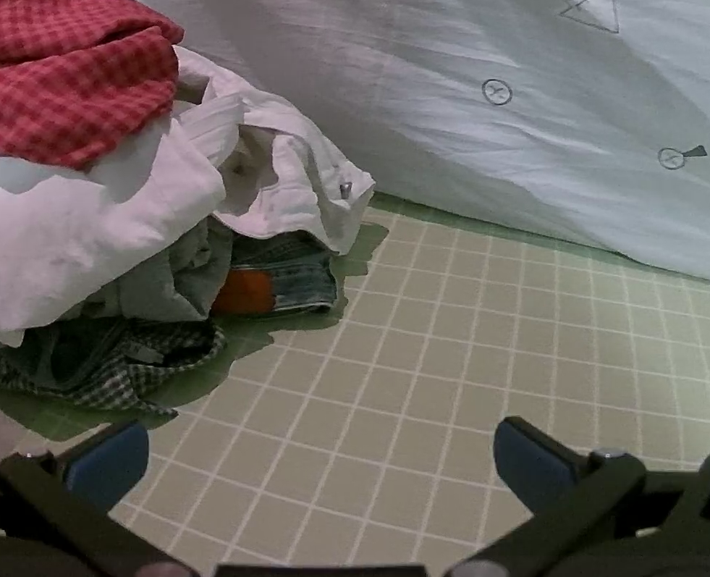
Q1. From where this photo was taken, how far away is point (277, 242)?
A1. 19.0 inches

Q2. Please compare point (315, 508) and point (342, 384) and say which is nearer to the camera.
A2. point (315, 508)

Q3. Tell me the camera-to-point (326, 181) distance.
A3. 19.0 inches

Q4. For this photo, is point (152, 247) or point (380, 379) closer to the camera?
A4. point (152, 247)

